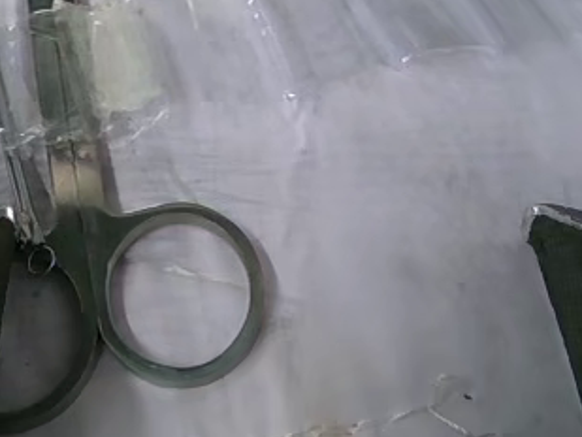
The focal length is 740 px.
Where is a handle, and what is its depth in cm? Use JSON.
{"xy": [119, 230], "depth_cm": 10.7}
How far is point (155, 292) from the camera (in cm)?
10.2
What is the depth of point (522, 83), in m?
0.120
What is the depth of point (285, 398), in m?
0.091
